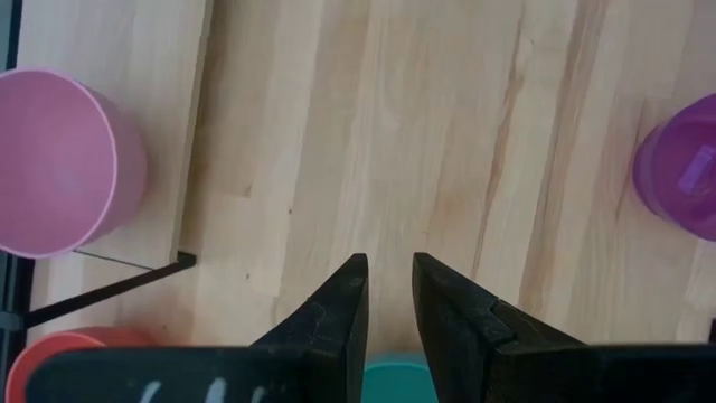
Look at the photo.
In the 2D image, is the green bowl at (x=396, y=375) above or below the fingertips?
below
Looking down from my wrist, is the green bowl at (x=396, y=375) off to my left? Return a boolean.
false
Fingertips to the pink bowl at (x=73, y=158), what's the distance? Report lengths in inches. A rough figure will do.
about 15 in
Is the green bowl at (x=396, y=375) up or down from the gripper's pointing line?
down
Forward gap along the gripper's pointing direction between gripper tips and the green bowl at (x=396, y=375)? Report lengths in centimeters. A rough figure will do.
about 18 cm
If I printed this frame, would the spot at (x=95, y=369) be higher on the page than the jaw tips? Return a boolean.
false
